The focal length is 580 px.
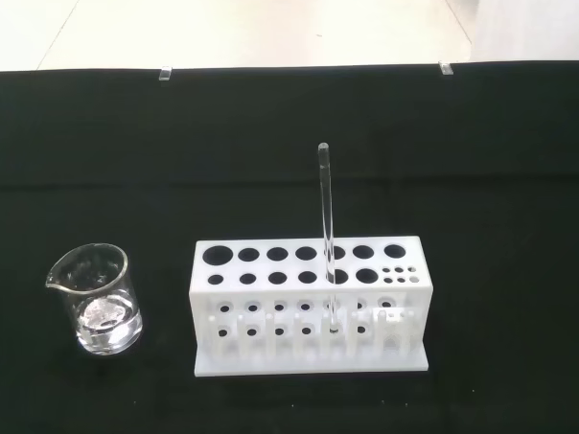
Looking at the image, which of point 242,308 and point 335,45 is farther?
point 335,45

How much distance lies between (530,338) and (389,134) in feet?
1.279

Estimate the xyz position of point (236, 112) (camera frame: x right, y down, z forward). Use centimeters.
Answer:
(-8.5, -16.8, 94.0)

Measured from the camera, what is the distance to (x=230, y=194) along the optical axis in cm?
78.5

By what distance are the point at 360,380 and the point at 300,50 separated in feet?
7.758

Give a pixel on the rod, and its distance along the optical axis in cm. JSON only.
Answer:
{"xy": [325, 208], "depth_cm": 48.4}

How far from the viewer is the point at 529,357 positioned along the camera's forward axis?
1.928 feet

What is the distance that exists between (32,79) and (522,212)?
0.824 m

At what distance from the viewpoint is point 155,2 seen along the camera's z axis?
3125 millimetres

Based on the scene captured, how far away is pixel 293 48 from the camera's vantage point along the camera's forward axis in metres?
2.755

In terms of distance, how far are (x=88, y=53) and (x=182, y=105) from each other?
1979 millimetres

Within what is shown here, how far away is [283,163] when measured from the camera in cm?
83.7

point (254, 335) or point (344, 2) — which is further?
point (344, 2)

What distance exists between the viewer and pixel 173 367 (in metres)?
0.583

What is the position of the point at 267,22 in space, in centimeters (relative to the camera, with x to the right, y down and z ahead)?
(-10.8, -97.8, 295.3)

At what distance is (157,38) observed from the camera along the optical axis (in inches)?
110.72

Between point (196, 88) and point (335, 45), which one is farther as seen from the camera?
point (335, 45)

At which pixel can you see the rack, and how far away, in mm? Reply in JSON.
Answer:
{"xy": [311, 323], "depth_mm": 610}

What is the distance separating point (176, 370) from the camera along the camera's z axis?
0.580 metres
